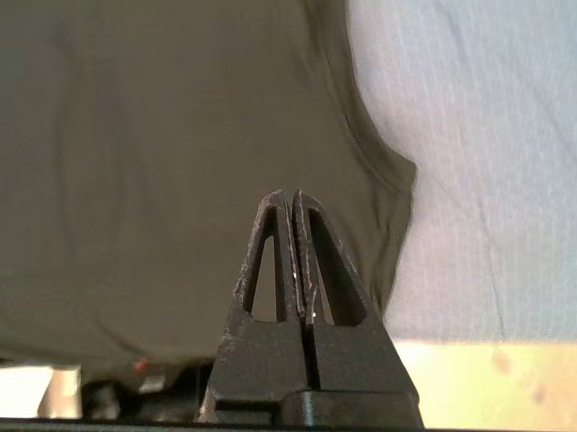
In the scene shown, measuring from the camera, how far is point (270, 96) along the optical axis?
0.237 m

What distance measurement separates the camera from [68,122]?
26.4cm

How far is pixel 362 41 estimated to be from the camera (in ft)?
0.794

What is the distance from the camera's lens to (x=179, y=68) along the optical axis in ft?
0.811

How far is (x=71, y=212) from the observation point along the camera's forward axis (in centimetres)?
26.3

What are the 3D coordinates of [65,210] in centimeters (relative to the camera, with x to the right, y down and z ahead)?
(-16.0, -0.4, 26.4)

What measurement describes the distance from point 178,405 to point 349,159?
22.07 inches

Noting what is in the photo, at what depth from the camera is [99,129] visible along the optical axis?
0.258 metres

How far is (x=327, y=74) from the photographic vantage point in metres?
0.236

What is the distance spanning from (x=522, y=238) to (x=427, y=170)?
0.066 meters

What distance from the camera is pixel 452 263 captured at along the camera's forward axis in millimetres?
245

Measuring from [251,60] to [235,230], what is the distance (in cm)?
10.7

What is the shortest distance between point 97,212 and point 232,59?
140 mm

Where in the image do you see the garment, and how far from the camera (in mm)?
(109,180), 257 mm

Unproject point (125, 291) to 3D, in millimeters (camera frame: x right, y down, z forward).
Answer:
(-121, 57, 278)
